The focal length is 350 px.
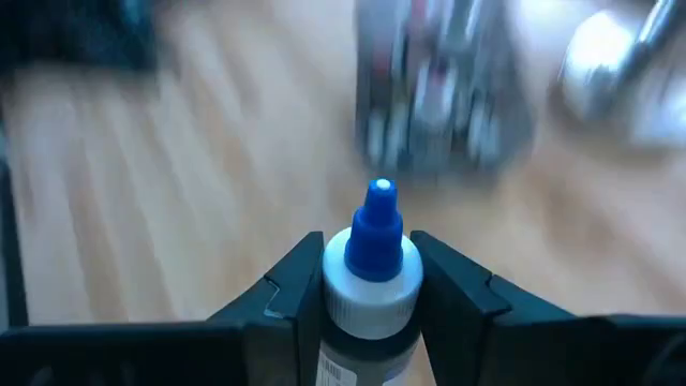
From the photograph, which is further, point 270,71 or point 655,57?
point 270,71

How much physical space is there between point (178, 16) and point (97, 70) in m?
0.126

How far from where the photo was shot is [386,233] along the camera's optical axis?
0.261 ft

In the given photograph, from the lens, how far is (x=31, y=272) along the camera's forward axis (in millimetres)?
350

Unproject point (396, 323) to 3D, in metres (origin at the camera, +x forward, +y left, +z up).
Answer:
(0.086, -0.013, -0.032)

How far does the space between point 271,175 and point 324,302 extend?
269 mm

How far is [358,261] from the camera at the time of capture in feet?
0.275

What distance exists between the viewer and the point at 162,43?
448 millimetres

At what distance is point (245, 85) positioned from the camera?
1.303 ft

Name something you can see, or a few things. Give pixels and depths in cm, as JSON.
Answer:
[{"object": "blue cap", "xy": [373, 232], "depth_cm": 8.0}]

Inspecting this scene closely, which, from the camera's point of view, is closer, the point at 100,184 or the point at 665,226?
the point at 665,226

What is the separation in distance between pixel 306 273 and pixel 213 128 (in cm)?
34.4

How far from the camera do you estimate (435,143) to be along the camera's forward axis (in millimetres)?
311

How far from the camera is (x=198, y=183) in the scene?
357mm

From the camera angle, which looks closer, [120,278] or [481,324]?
[481,324]

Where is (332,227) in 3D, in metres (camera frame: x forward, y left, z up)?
(0.316, 0.008, -0.031)

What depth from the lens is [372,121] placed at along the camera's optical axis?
0.335m

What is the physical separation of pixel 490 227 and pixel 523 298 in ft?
0.802
